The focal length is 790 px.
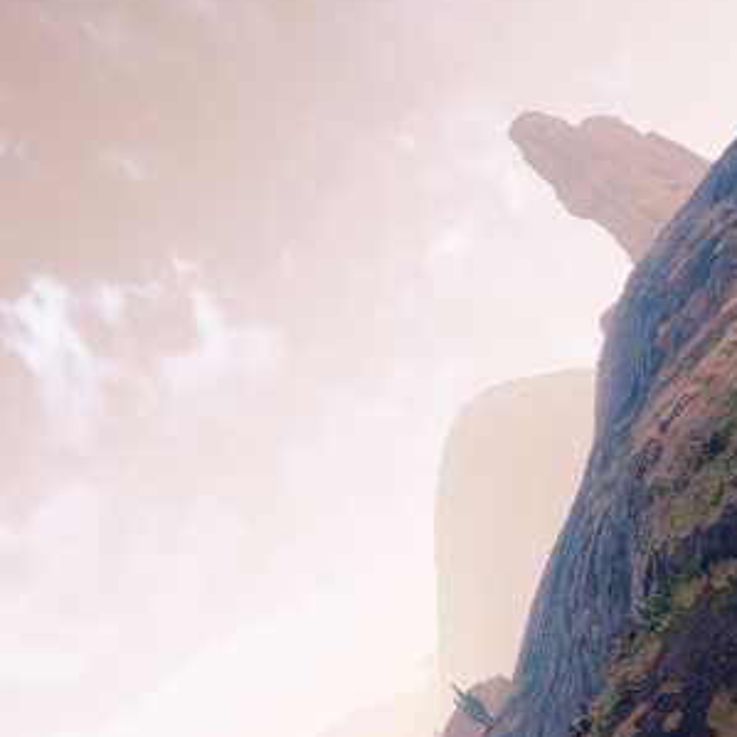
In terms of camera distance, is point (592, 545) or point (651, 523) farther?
point (592, 545)

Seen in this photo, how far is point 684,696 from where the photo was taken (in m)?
16.1

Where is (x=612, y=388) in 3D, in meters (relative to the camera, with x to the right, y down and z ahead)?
(19.99, 2.26, 69.32)

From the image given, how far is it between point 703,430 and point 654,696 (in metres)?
10.0

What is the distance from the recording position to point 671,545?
21324 mm

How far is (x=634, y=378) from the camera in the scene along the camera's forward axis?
63460 mm

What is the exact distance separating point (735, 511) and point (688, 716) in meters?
5.37

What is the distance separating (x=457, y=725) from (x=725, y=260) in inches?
1927

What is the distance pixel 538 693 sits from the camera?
51.2 meters

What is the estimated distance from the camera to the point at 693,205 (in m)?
70.6

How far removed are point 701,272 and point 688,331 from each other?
4.78 m

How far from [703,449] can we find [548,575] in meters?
43.5

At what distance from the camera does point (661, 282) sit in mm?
60351

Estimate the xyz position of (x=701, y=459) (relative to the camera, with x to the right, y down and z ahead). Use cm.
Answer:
(940, 283, 2381)

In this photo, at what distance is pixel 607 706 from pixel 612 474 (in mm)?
35722

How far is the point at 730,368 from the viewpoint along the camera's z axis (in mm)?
32702

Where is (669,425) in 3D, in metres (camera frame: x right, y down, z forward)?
(11.95, 2.60, 33.60)

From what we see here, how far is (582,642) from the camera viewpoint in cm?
4175

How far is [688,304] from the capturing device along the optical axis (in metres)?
51.0
